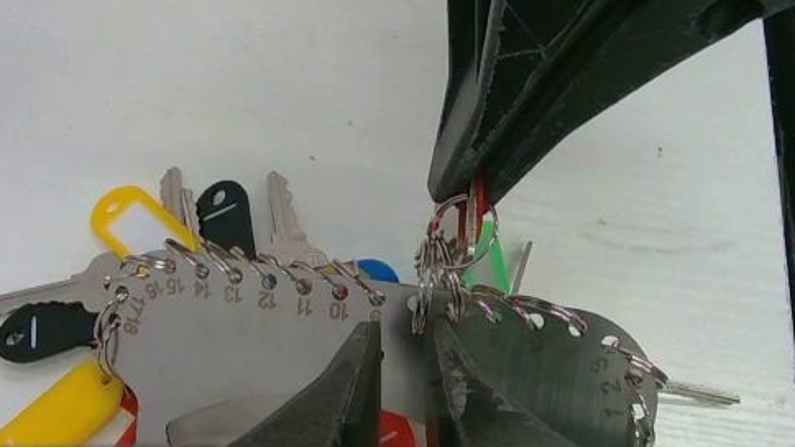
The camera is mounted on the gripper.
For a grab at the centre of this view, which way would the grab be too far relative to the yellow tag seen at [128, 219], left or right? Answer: right
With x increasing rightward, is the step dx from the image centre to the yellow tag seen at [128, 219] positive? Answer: no
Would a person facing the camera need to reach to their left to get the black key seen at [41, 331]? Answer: no
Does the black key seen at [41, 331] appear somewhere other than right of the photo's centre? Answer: yes
